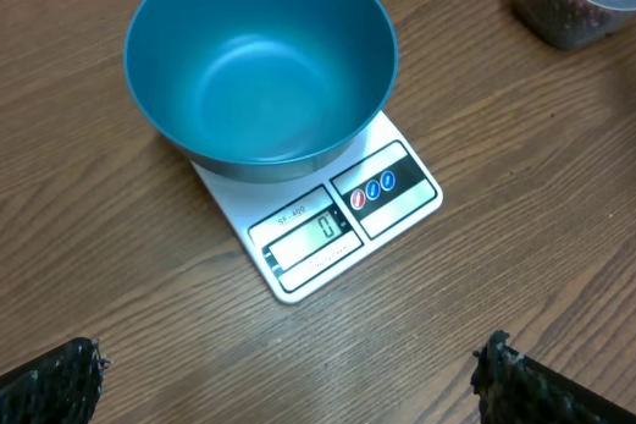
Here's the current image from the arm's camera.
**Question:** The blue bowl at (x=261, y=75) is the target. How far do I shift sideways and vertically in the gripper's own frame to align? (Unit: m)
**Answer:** In the tool frame, pointing the fingers straight at the blue bowl at (x=261, y=75) calls for a shift of 0.025 meters to the left and 0.038 meters up.

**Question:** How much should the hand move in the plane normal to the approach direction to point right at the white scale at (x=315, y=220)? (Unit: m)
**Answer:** It's 0.016 meters to the right and 0.056 meters down.

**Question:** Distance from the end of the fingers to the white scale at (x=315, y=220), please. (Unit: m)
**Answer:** 0.200 meters away.

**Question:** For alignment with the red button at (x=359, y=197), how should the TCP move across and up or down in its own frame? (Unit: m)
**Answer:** In the gripper's frame, pointing the fingers straight at the red button at (x=359, y=197) calls for a shift of 0.049 meters to the right and 0.044 meters down.

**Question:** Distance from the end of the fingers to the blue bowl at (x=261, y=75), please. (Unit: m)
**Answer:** 0.259 meters away.

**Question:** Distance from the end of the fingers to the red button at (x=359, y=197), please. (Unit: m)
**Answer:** 0.216 meters away.

